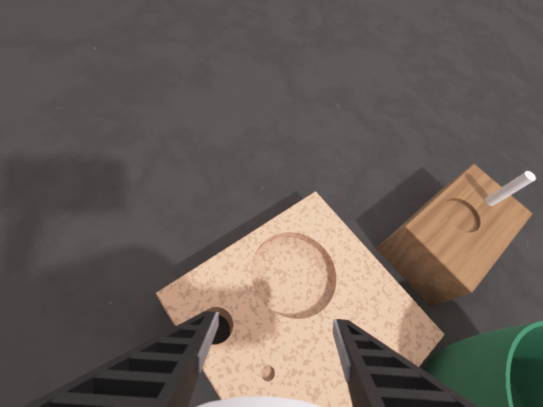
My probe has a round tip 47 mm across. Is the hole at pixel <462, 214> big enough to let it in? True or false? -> false
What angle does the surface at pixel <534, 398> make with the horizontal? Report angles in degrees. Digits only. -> 81
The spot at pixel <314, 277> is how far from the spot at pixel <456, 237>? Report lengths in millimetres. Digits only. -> 91
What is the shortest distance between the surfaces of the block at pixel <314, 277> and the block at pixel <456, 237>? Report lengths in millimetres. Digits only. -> 20
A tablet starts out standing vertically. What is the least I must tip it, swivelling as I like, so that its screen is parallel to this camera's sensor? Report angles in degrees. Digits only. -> 58
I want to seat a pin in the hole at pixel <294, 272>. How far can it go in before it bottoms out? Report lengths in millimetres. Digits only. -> 7
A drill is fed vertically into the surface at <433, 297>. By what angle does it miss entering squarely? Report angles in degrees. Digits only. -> 90
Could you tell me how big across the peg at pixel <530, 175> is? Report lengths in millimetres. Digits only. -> 7
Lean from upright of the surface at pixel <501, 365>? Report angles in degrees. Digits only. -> 0
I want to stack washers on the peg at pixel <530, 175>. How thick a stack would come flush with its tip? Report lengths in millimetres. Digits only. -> 31
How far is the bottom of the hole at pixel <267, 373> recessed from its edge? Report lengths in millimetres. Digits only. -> 4
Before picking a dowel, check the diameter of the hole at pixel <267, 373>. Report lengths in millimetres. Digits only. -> 7
